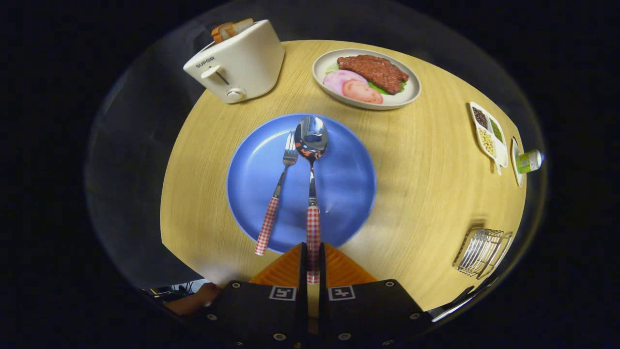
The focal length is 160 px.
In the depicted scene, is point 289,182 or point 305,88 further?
point 305,88

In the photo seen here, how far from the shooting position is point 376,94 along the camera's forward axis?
0.726ft

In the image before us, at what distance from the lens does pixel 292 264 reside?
0.100 metres

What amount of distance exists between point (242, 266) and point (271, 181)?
0.639 ft

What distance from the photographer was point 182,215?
0.266 meters

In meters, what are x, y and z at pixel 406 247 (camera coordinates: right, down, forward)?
(0.144, 0.121, 0.199)

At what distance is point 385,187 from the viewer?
21.4 centimetres

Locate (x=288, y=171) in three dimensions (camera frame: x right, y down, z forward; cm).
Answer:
(-3.8, -1.6, 22.9)

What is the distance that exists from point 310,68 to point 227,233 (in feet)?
1.373

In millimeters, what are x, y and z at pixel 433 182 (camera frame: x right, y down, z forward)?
(188, 4, 200)

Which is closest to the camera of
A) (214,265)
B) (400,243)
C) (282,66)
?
(400,243)

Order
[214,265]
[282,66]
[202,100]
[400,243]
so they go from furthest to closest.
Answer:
[202,100] → [282,66] → [214,265] → [400,243]

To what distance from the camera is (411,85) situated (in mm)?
210

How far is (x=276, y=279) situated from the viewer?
0.259 ft

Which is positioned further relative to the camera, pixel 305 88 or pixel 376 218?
pixel 305 88

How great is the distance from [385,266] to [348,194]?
0.503ft

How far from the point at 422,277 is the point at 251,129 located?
17.48 inches

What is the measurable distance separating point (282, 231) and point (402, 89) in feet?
1.142

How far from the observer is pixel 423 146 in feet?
0.683

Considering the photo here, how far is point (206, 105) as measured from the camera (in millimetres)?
296

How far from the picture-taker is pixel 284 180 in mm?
228

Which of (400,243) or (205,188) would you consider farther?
(205,188)

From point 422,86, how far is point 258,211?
42.3 centimetres
